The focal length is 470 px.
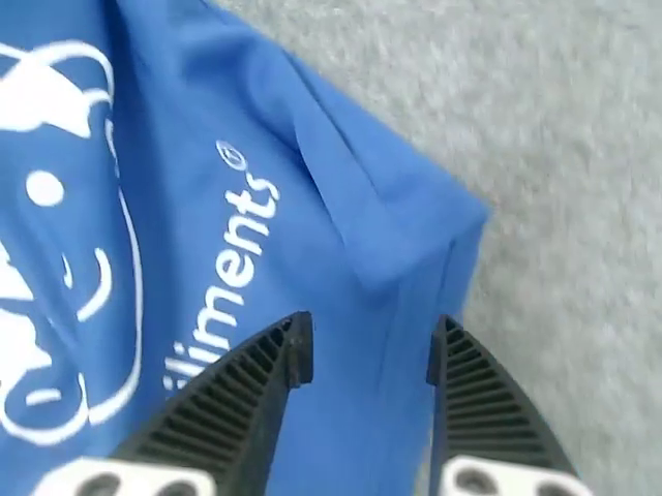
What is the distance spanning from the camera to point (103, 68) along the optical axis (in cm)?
15.6

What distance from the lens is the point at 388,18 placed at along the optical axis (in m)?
0.198

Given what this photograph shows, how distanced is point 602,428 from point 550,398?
1.19 inches

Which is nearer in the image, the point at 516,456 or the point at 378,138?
the point at 516,456

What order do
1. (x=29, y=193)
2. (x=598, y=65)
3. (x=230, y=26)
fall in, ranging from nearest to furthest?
(x=29, y=193), (x=230, y=26), (x=598, y=65)

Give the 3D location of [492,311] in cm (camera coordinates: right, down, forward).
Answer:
(6.5, 2.7, 20.1)

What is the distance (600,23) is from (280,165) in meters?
0.173

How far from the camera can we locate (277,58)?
0.174m

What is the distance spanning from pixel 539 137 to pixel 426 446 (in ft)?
0.468

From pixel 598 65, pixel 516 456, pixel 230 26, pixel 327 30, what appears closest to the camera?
pixel 516 456

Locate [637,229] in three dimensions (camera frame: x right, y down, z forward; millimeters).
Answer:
(140, -9, 221)

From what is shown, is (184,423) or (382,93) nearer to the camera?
(184,423)

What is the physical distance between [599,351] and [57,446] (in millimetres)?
220

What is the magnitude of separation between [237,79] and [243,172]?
0.034 m

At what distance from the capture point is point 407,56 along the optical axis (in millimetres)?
199

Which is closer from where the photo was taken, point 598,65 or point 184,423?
point 184,423

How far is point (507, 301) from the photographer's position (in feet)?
0.666

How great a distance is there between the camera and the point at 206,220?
172 millimetres

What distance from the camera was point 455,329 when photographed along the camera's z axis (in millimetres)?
122

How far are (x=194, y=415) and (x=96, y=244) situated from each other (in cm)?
9.0

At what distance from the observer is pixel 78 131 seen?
15.1 centimetres

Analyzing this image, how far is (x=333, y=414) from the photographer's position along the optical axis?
17.8cm

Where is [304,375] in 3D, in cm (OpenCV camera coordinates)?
(-1.0, 3.4, 12.6)
